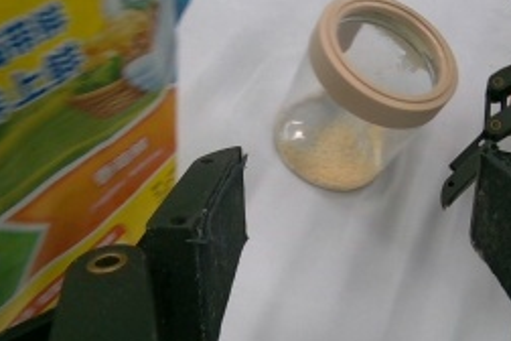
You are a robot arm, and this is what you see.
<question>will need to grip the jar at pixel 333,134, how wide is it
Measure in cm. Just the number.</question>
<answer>6.8</answer>
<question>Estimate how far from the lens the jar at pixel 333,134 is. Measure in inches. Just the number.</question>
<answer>9.7</answer>
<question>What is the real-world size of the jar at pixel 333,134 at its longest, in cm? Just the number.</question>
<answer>11.8</answer>
